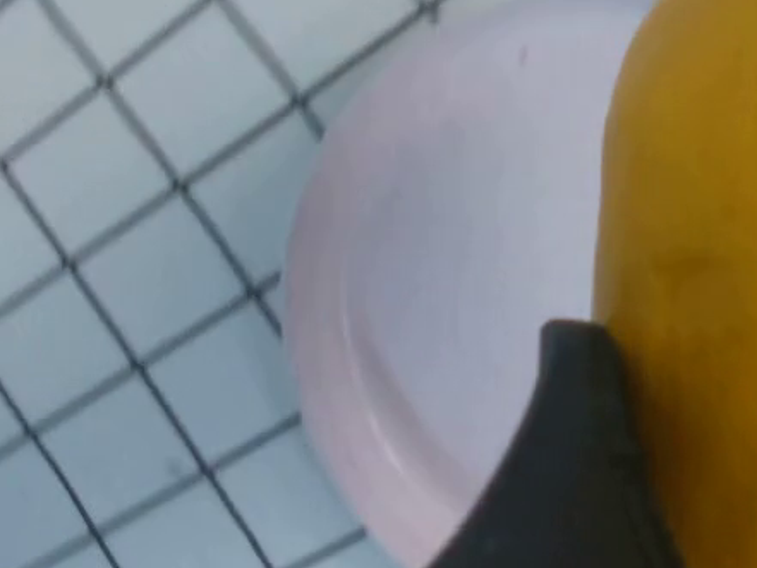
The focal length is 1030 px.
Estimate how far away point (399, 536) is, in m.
0.285
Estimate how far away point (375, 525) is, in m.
0.285
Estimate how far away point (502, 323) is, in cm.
27.9
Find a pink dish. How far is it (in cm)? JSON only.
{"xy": [445, 328], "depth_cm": 28.5}
